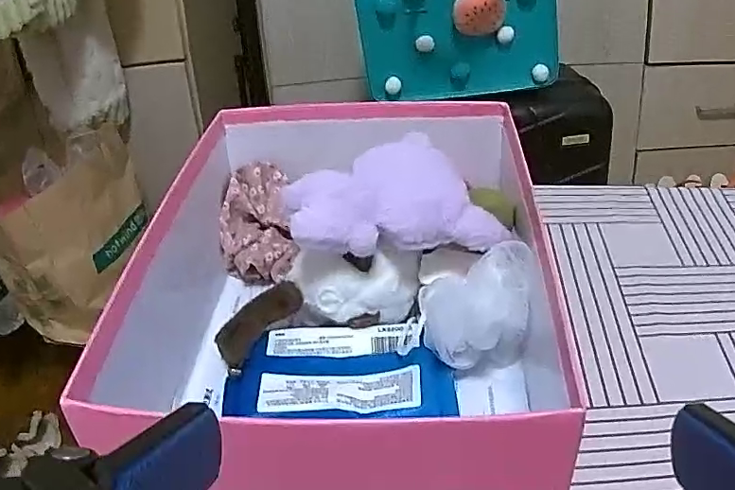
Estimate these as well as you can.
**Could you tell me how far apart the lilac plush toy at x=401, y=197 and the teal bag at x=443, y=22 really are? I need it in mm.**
683

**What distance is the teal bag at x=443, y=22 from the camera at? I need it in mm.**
995

